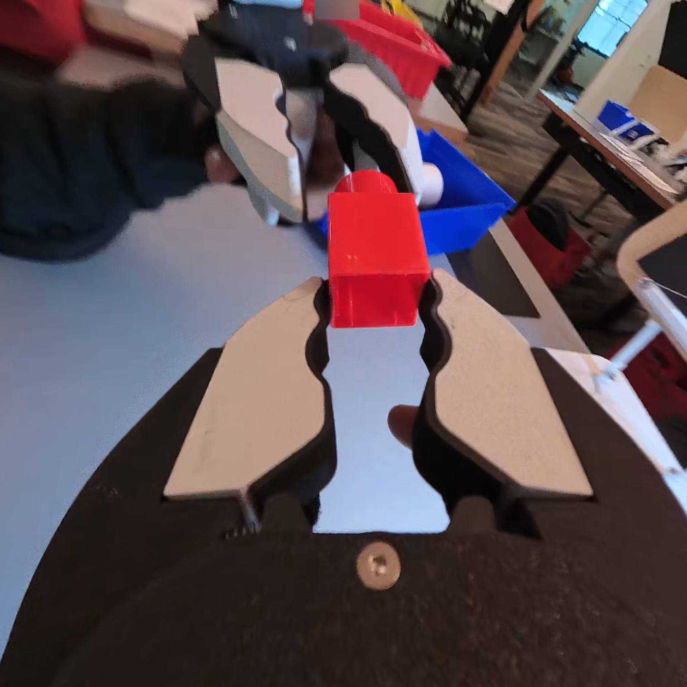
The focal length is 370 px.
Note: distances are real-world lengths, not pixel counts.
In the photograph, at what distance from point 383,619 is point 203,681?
20mm

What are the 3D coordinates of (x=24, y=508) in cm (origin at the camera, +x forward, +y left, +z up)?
(26.1, 19.2, -9.7)

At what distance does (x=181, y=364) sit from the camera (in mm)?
342

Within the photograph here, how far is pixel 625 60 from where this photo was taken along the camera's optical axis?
3.579 m

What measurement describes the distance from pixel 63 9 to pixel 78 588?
84.7 cm

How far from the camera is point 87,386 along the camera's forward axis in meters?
0.310

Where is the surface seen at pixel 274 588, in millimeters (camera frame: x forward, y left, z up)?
(52, 8, -30)

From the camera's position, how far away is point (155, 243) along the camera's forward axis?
40.8cm

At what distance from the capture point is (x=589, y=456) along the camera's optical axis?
0.065 metres

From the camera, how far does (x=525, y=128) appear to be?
3.991 metres

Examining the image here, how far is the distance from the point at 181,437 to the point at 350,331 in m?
0.347

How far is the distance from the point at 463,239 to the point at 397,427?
489 millimetres

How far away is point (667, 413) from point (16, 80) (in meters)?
2.207

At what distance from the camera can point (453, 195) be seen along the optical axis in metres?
0.610

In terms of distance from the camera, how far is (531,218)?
1838 mm

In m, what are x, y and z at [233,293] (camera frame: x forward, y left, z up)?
(0.401, 0.112, 0.057)

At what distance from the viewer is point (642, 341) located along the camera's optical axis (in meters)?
0.423
